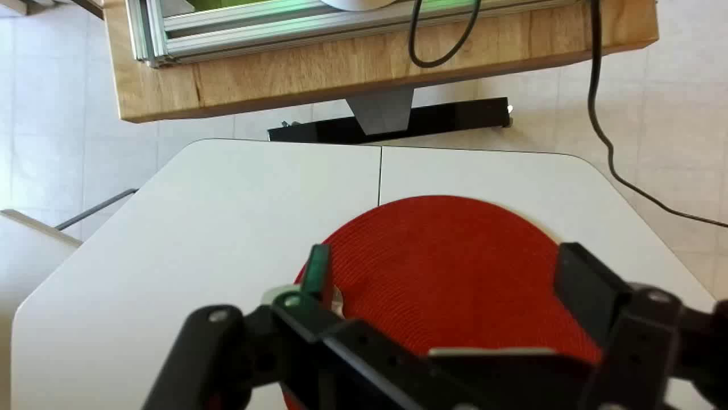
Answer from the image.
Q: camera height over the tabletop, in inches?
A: 18.8 inches
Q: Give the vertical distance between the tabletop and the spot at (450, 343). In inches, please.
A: 0.0 inches
